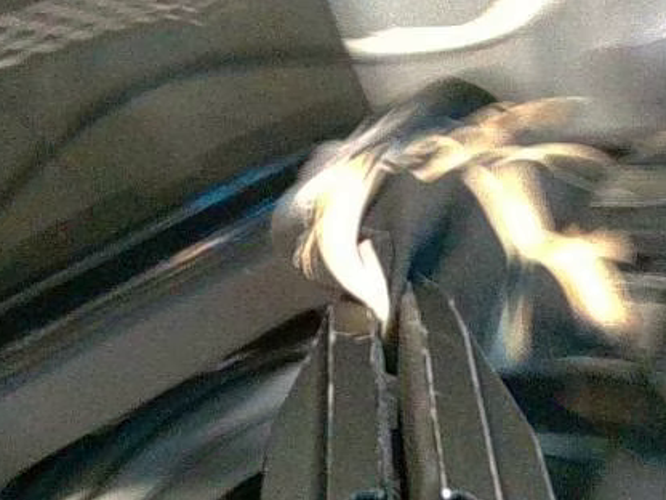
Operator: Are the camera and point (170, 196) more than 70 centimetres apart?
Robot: no
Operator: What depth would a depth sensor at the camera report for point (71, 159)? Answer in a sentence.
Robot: It's 35.6 centimetres away.
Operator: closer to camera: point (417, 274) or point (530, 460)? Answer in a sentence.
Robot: Point (530, 460) is closer.
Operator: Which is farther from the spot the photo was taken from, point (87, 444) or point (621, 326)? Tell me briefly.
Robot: Farther: point (87, 444)
